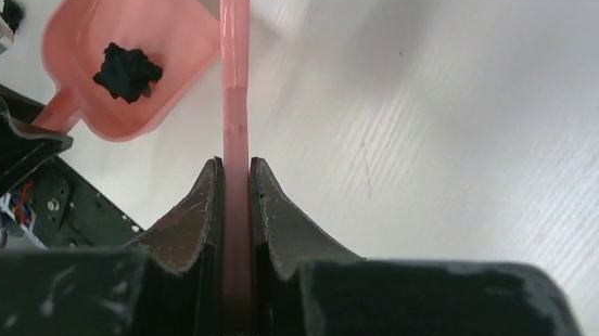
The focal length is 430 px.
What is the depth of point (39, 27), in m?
0.504
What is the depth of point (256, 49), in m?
0.360
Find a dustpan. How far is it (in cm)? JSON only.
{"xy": [165, 30], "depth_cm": 33.2}
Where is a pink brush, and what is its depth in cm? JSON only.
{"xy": [236, 8], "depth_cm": 14.4}
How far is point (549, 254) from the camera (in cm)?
26.6
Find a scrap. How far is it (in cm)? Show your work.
Pixel: (128, 70)
Edge pixels: (105, 60), (150, 88)
Size in the image = sqrt((150 - 105)**2 + (88 - 60)**2) = 53 px
Real size ~ 4.3 cm
Distance = focal length * real size / size in the image = 430 * 4.3 / 53 = 34.9 cm
